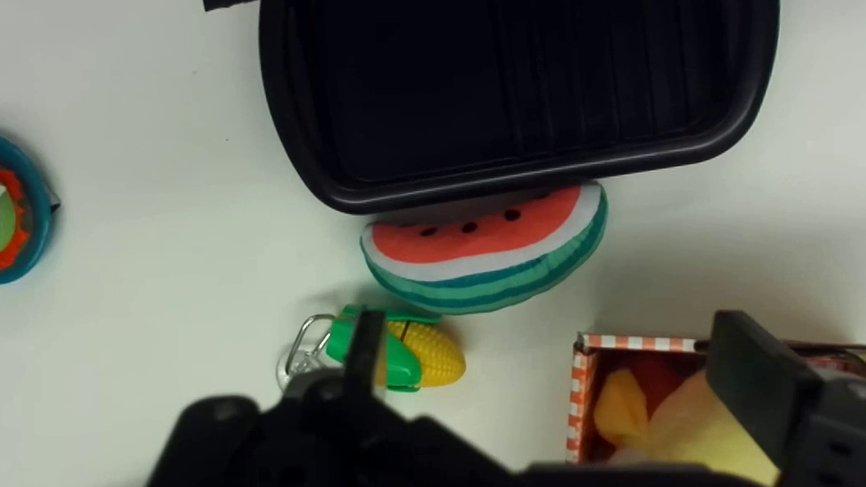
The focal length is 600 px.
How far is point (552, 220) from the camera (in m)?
0.298
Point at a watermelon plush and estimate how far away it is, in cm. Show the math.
Position in the image: (469, 267)
Edges: (375, 278), (601, 235)
Apparent size = sqrt((601 - 375)^2 + (278 - 235)^2) = 230 px
True size ≈ 12.1 cm
Distance from the camera = focal length * true size / apparent size = 600 * 12.1 / 230 = 31.6 cm
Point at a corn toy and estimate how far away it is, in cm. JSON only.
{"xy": [425, 357], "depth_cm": 33.1}
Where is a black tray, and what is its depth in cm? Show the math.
Position in the image: (476, 77)
Edges: (264, 85), (765, 85)
Apparent size = 765 - 264 = 501 px
True size ≈ 25.2 cm
Distance from the camera = focal length * true size / apparent size = 600 * 25.2 / 501 = 30.2 cm
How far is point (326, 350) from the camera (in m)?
0.355
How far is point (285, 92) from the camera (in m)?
0.323
